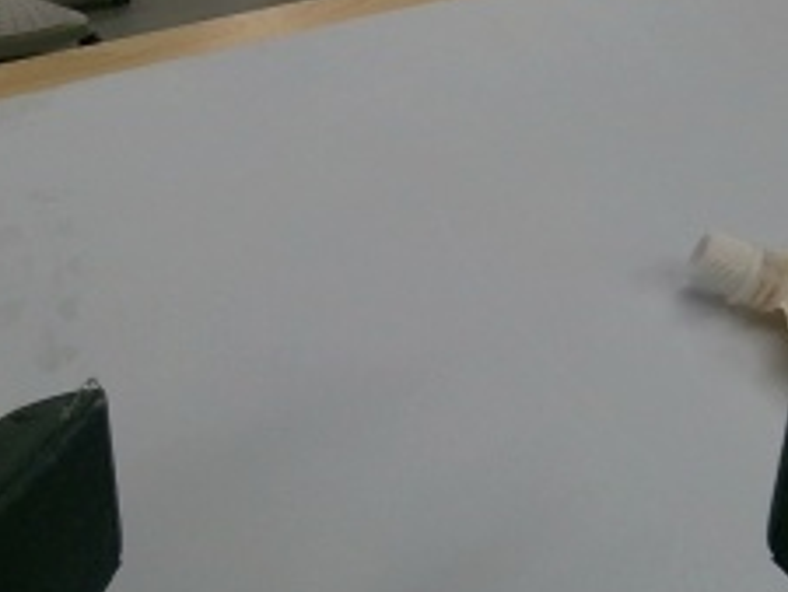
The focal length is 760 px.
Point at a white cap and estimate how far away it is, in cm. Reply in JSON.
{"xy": [723, 260], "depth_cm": 23.6}
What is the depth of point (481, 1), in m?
0.429
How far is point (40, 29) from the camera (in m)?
1.616
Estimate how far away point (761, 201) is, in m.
0.291
